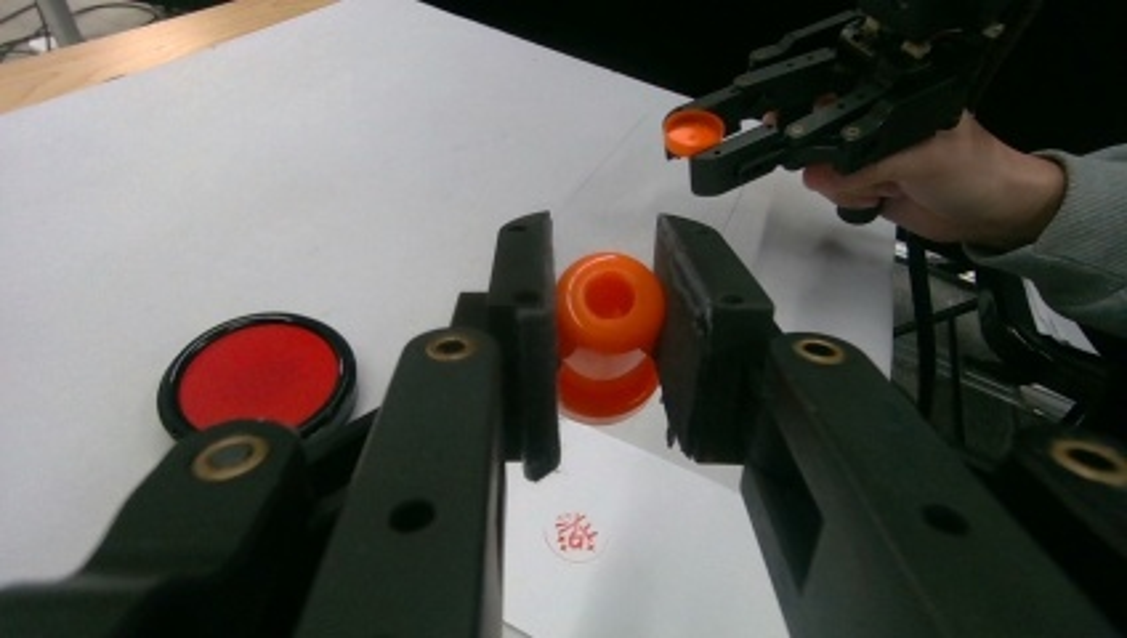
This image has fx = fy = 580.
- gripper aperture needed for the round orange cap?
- ~2.7 cm
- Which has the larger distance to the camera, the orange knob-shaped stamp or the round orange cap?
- the round orange cap
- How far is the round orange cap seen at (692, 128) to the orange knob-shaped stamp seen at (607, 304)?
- ~19.3 cm
